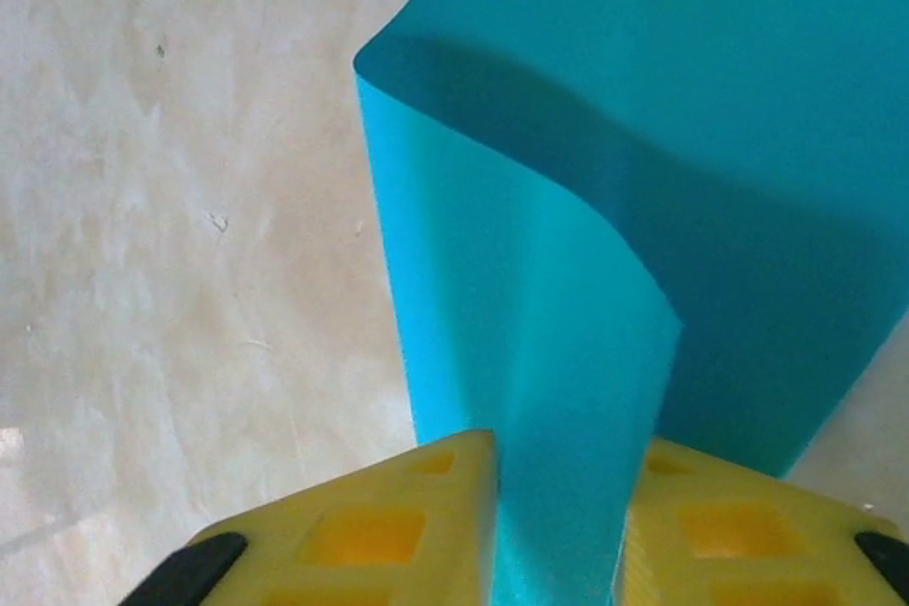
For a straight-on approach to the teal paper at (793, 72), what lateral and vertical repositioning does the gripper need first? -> Right 3.2 cm / up 5.0 cm.
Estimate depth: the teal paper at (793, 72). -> 8.8 cm.
